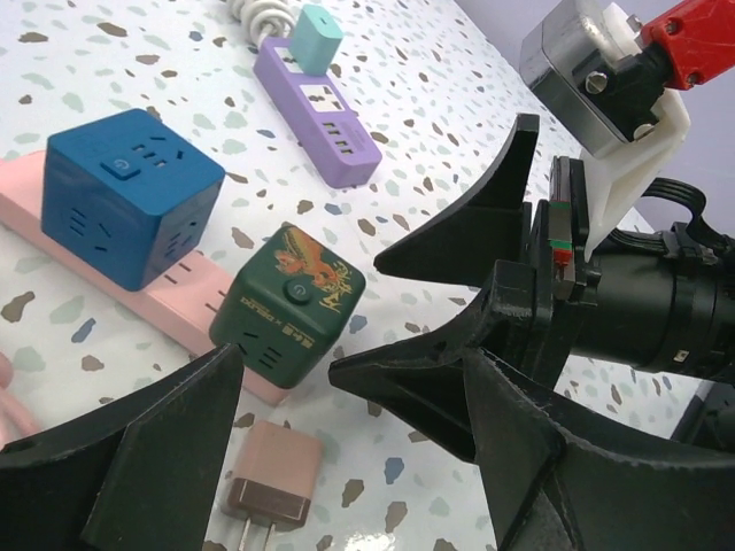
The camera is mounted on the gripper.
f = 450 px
Question: To shrink the gap between the green cube socket and the plug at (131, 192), which way in the picture should the green cube socket be slid, left or right?
A) left
B) right
Answer: A

Question: Which direction would be a mistaken instruction for sliding from the green cube socket over to the plug in this image, left or right?
A) right
B) left
Answer: A

Question: Quick one, camera's view: which side of the pink power strip is farther from the gripper, left or right?
A) left
B) right
Answer: A

Question: From the viewpoint of someone looking back toward the camera, is the pink power strip on their left or right?
A) right
B) left
Answer: A

